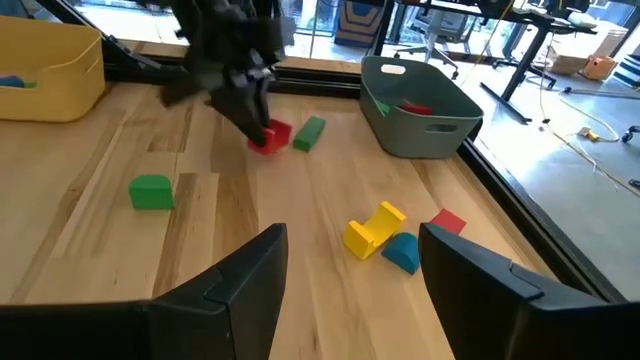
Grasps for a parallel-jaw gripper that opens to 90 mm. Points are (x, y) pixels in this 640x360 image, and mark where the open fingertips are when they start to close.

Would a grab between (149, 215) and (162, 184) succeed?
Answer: Yes

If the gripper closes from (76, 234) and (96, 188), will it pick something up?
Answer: No

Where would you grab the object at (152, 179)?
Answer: [[114, 204], [191, 196]]

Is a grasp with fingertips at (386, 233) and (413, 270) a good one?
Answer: No

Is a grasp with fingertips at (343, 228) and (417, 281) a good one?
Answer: Yes

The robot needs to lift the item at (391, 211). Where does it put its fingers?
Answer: [[352, 256], [403, 228]]

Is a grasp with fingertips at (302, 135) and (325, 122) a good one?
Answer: No

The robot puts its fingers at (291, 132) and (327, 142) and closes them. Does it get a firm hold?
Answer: Yes

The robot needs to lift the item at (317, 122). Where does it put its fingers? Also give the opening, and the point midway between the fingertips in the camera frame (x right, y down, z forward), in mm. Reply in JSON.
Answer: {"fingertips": [[299, 125], [321, 149]], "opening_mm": 64, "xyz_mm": [-24, -64, 474]}

